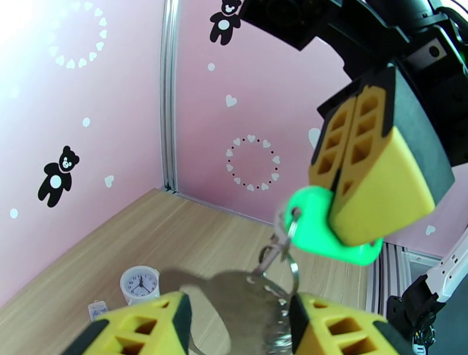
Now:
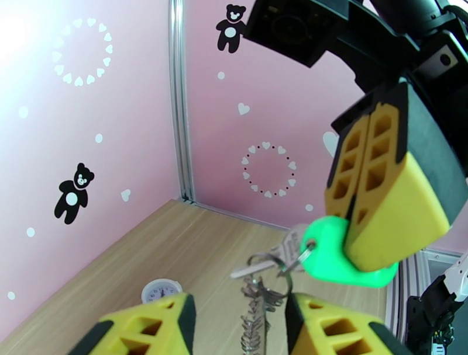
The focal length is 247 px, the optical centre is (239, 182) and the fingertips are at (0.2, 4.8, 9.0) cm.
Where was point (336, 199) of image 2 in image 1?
[321, 174]
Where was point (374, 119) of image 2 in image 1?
[361, 100]
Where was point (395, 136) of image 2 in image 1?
[382, 113]
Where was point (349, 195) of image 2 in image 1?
[334, 169]
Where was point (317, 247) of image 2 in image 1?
[302, 216]
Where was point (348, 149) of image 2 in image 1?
[333, 128]
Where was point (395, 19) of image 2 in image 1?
[385, 13]
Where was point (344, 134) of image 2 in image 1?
[330, 115]
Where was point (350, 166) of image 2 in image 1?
[335, 143]
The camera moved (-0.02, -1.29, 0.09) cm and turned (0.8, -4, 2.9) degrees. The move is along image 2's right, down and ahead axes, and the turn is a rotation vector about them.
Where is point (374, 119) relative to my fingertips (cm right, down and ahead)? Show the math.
In image 1: (361, 100)
Lens distortion: too large to triangulate
Depth: about 8.9 cm
Right of the camera: about 5.7 cm
Down from the camera: about -2.7 cm
Offset = (right, down, depth) - fingertips = (5.7, -2.7, 8.9) - (0.2, 4.8, 9.0) = (5.5, -7.5, -0.1) cm
Would the fingertips close on that exact spot? no
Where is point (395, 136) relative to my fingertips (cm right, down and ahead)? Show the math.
In image 1: (382, 113)
Lens distortion: too large to triangulate
Depth: about 7.0 cm
Right of the camera: about 5.4 cm
Down from the camera: about -1.6 cm
Offset = (right, down, depth) - fingertips = (5.4, -1.6, 7.0) - (0.2, 4.8, 9.0) = (5.2, -6.4, -2.0) cm
Would the fingertips close on that exact spot? no
